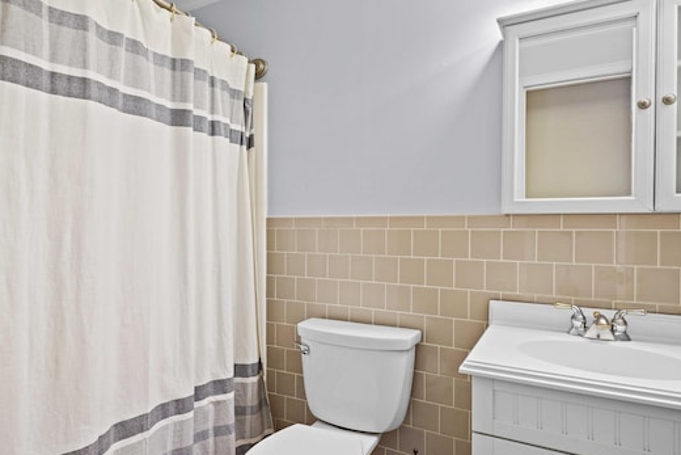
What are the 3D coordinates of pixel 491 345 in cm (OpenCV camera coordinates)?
(45, 35, 118)

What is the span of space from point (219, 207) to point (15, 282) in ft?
2.41

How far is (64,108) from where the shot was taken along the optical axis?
3.85ft

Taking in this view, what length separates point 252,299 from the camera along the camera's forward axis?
5.83 ft

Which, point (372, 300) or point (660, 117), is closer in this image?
point (660, 117)

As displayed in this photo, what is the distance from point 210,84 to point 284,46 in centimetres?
44

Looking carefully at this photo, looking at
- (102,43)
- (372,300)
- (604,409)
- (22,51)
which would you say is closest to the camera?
(604,409)

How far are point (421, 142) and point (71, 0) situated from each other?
1.20 m

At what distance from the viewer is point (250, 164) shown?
6.19ft

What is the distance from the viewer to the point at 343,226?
1.75 metres

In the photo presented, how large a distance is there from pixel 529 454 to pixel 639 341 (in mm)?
561

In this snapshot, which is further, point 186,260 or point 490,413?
point 186,260

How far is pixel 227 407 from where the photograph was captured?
5.40ft

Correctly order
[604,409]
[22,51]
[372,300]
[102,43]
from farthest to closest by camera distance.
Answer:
1. [372,300]
2. [102,43]
3. [22,51]
4. [604,409]

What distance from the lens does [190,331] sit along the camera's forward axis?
1508 mm

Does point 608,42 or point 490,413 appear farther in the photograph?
point 608,42

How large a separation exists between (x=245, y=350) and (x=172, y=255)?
0.56 meters

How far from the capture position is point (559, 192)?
4.42 ft

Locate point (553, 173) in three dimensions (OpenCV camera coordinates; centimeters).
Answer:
(73, -18, 136)

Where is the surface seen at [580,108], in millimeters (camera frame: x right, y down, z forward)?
(801, -396, 1336)

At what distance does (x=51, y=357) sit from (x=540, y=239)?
155 cm

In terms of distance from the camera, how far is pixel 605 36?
126 cm

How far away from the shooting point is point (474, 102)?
1499mm
